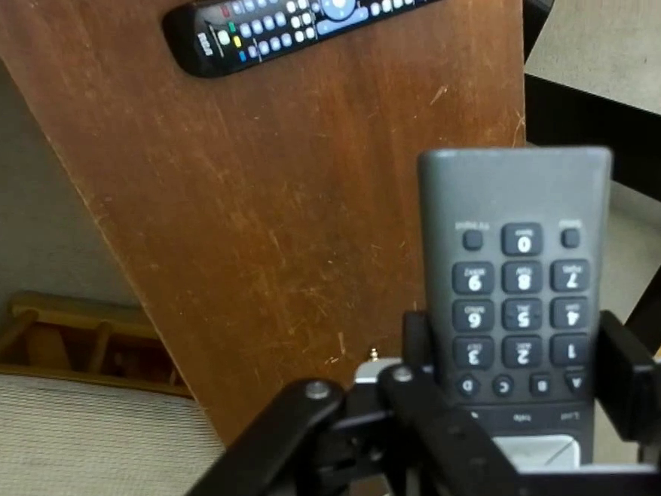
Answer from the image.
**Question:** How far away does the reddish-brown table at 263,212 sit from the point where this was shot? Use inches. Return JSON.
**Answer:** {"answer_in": 18.0}

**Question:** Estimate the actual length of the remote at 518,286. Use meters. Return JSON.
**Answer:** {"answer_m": 0.080}

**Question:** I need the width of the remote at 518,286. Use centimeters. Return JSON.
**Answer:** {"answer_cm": 4.5}

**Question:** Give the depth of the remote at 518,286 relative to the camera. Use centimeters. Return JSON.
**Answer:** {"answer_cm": 14.4}

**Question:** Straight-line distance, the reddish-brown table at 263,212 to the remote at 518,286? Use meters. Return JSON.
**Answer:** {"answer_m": 0.352}

